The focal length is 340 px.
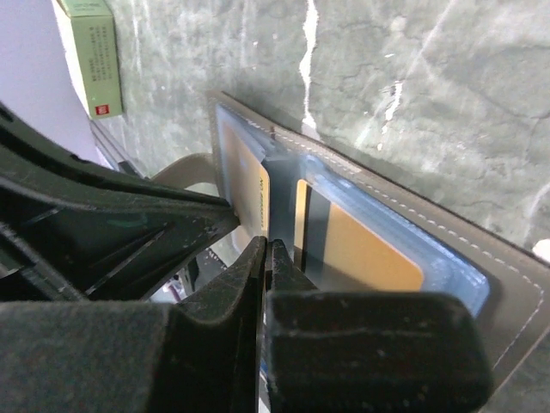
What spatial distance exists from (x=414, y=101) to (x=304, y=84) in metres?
0.044

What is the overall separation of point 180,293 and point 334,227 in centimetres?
35.5

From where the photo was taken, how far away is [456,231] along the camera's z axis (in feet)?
0.290

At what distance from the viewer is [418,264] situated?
0.314 feet

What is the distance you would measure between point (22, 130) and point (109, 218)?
0.163ft

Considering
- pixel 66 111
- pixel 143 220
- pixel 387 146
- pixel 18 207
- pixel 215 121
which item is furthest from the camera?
pixel 66 111

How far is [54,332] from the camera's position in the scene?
3.2cm

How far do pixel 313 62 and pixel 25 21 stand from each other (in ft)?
1.758

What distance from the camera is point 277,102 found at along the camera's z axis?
0.135 m

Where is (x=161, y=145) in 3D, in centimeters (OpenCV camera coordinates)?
(-10.2, -4.9, 28.6)

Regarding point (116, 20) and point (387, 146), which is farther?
point (116, 20)

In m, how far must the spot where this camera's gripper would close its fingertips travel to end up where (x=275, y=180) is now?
0.029

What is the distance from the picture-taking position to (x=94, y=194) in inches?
5.59

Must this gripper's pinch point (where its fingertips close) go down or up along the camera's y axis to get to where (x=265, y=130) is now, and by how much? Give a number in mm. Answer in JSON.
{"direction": "up", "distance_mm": 48}

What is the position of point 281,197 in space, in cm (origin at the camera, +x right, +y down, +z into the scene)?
(0.0, -0.3, 14.2)

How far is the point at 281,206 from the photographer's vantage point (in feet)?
0.472

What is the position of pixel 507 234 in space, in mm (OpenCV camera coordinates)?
(54, 7, 80)

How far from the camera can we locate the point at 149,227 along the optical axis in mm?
163

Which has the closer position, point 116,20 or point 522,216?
point 522,216

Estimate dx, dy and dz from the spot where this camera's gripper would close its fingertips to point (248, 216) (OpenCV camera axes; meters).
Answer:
(-0.015, -0.010, 0.033)

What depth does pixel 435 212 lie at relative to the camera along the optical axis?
9.2 cm

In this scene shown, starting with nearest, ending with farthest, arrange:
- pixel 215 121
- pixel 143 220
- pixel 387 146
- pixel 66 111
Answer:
pixel 387 146 < pixel 143 220 < pixel 215 121 < pixel 66 111

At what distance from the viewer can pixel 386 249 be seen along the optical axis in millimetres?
105

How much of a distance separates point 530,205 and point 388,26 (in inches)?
2.17

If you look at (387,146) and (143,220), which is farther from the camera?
(143,220)

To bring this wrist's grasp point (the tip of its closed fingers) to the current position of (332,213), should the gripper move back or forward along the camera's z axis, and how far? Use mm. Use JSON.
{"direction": "back", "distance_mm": 26}

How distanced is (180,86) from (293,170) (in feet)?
0.382
